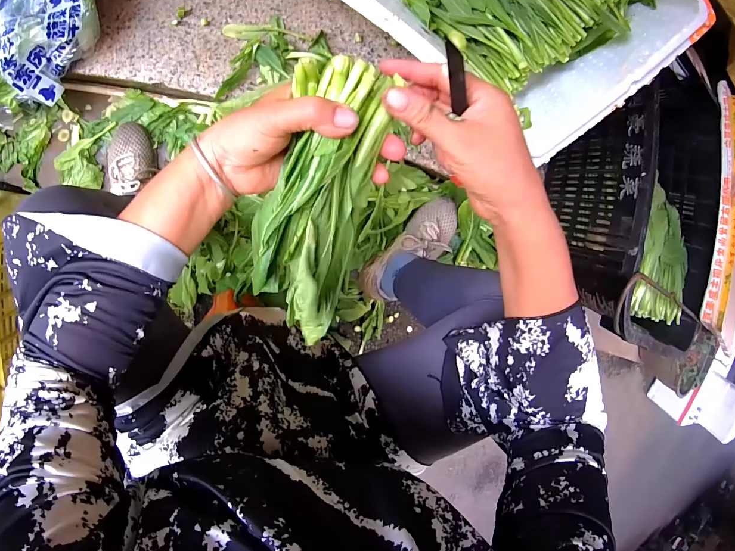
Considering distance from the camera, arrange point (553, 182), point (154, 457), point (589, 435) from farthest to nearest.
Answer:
point (553, 182), point (154, 457), point (589, 435)

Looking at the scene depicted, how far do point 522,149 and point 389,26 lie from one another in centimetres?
28.6

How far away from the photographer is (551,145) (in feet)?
1.45

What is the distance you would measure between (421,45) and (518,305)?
1.080ft

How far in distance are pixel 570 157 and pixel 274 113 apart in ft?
2.07

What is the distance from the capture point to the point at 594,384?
259 millimetres

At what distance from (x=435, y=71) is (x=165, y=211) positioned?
208 mm

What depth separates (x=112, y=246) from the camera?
0.20m

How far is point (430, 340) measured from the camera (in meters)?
0.41

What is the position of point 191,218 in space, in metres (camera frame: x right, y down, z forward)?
(-0.121, -0.040, 0.231)

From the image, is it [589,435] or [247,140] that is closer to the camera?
[247,140]

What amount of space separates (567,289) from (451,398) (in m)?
0.18

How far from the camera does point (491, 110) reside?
206mm

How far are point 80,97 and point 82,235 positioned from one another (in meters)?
0.59

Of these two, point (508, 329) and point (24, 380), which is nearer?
point (24, 380)

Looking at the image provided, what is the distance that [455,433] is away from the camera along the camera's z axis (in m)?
0.35

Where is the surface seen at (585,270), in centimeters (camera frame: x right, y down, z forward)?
(36.9, -0.7, 53.7)

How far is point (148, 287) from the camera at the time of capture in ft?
0.71

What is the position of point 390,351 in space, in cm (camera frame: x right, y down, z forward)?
(3.0, 9.2, 44.1)

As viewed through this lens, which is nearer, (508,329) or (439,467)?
(508,329)

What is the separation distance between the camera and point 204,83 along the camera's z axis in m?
0.47

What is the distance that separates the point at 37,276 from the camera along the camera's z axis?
0.20 meters

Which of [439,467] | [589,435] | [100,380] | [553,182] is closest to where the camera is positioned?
[100,380]
